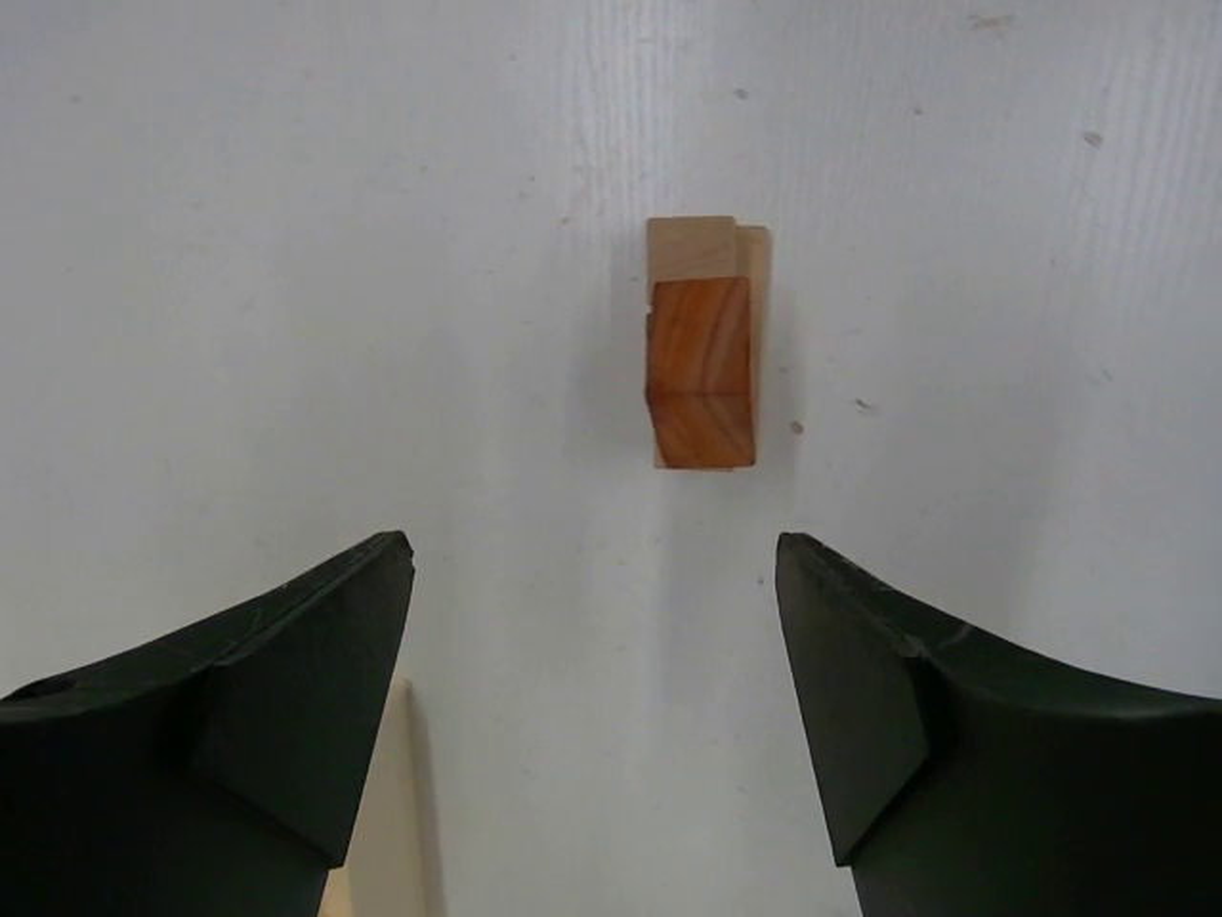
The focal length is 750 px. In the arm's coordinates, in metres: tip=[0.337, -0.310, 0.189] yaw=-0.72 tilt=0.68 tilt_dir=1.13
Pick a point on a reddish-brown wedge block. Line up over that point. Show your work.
Reddish-brown wedge block: at (697, 386)
Going straight down, the gripper lands at: (661, 454)
Error right in the image: about 0.012 m
Error up in the image: about 0.023 m
Image right, in the arm's axes = (cos(yaw), sin(yaw)) = (cos(-0.72), sin(-0.72)) = (0.752, -0.659)
Image up, in the arm's axes = (-sin(yaw), cos(yaw)) = (0.659, 0.752)
Move = error right * image right + error up * image up = 0.012 * (0.752, -0.659) + 0.023 * (0.659, 0.752) = (0.024, 0.009) m
Goal = tip + move = (0.337, -0.310) + (0.024, 0.009) = (0.361, -0.301) m
Distance to move = sqrt(0.024^2 + 0.009^2) = 0.026 m
Lined up before moving (within 0.02 m)? 0.026 >= 0.02, so no
